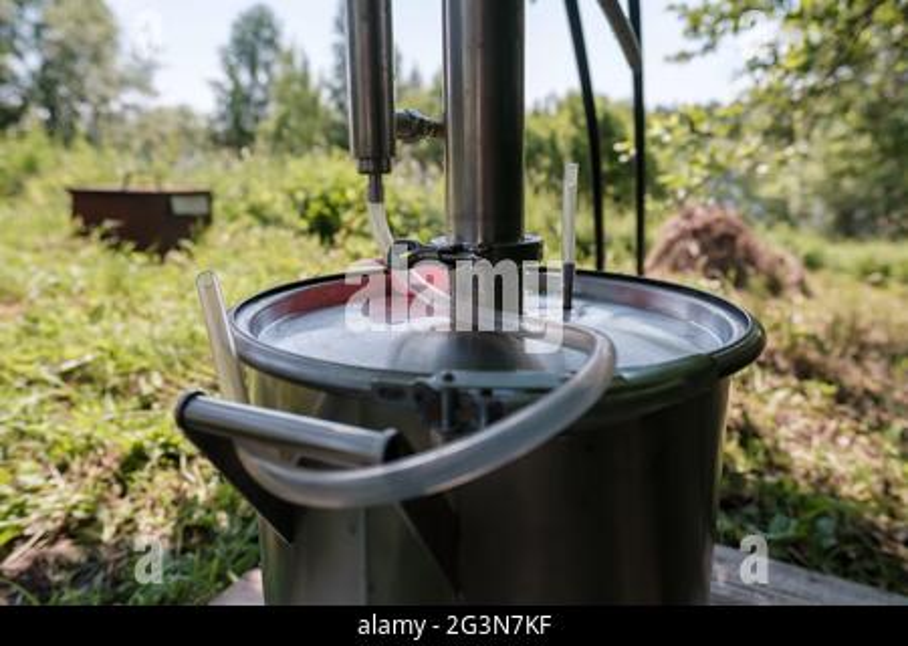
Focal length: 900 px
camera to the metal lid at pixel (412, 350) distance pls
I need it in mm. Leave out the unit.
695

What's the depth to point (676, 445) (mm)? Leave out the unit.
643

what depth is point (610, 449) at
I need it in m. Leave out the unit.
0.611

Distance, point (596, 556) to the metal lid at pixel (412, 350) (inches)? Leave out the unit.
8.1

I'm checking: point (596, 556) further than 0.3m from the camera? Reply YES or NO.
YES.

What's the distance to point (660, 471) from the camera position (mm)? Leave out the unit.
640

